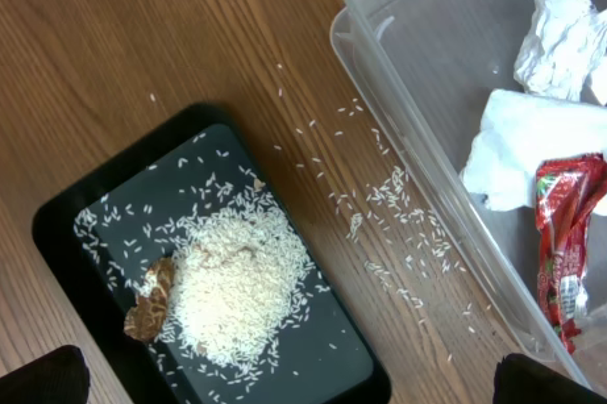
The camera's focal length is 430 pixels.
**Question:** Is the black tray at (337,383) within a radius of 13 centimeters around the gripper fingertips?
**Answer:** No

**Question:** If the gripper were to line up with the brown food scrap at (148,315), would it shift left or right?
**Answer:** Left

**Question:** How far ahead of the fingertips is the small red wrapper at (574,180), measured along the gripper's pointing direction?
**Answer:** Roughly 20.7 centimeters

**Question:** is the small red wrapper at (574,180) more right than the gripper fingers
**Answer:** Yes

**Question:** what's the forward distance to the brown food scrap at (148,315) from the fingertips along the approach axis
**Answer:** Roughly 20.7 centimeters

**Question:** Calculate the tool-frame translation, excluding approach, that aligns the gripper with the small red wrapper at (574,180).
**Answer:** Right by 19.5 centimeters, down by 3.3 centimeters

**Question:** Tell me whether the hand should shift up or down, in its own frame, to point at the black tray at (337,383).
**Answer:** Down

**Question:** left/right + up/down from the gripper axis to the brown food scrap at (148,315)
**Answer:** Left by 11.9 centimeters, down by 15.0 centimeters

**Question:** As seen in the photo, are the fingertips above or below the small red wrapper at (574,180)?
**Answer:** Below

